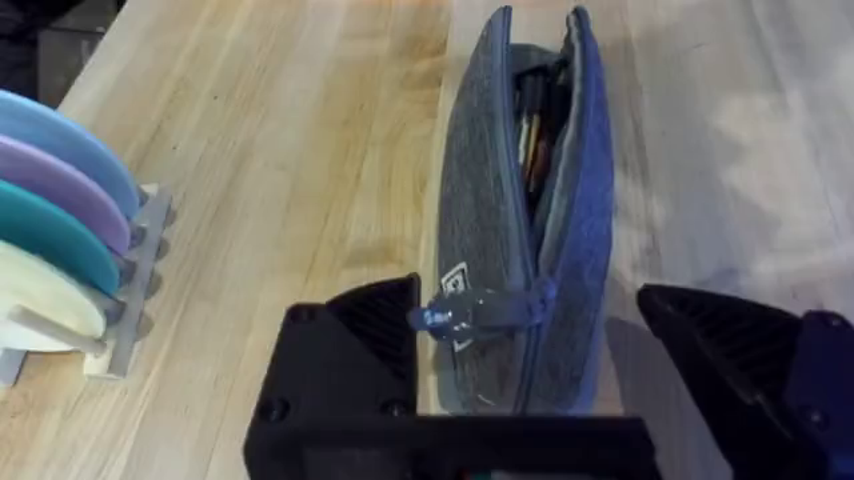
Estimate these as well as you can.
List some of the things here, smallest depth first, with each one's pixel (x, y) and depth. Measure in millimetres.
colored plate: [27, 280]; 220 mm
colored plate: [28, 220]; 222 mm
colored plate: [31, 168]; 227 mm
colored plate: [22, 119]; 233 mm

